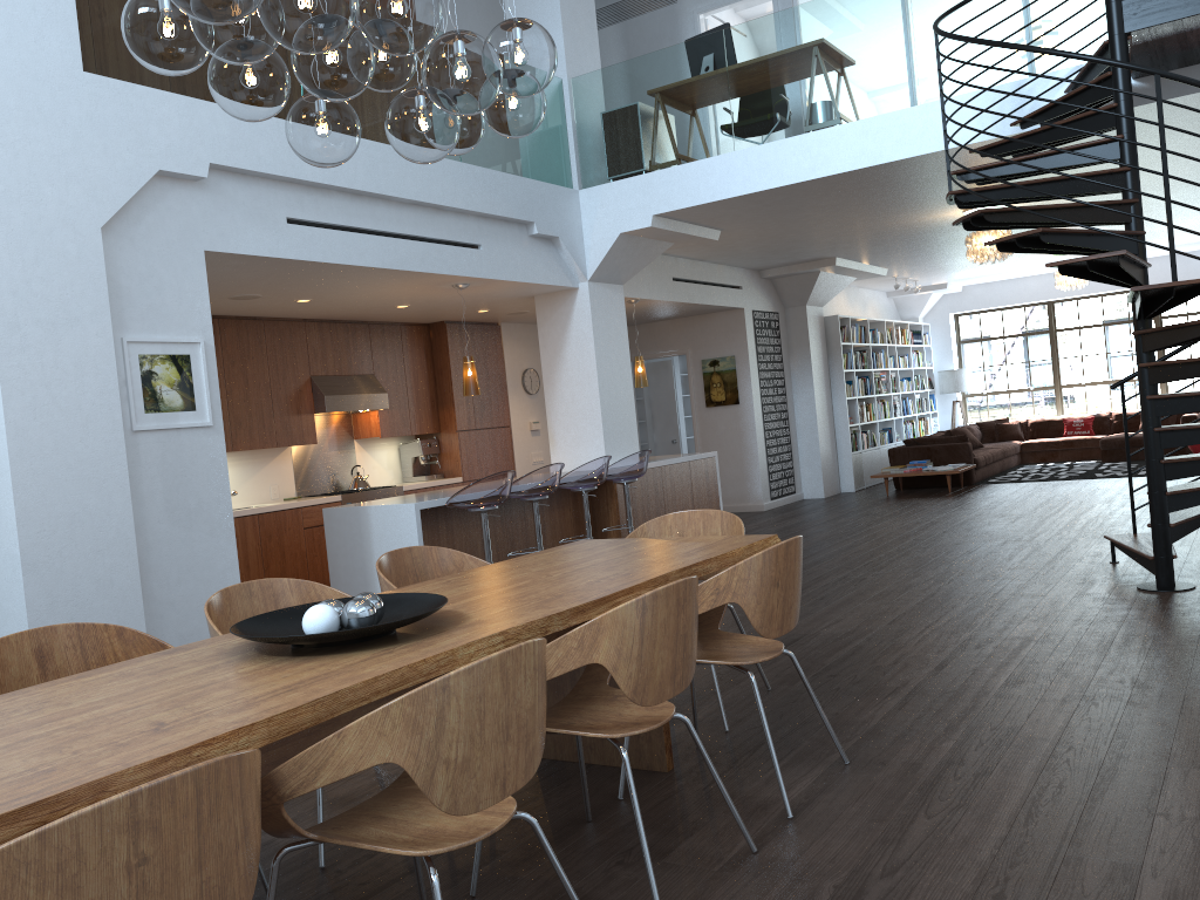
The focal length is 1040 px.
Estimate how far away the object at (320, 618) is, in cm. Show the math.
Edge pixels: (302, 618), (340, 618)
True size ≈ 10.3 cm
Apparent size = 340 - 302 = 38 px
Depth = focal length · true size / apparent size = 1040 · 10.3 / 38 = 281.9 cm
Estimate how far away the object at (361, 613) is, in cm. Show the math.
Edge pixels: (342, 611), (381, 611)
True size ≈ 10.8 cm
Apparent size = 381 - 342 = 39 px
Depth = focal length · true size / apparent size = 1040 · 10.8 / 39 = 288.0 cm
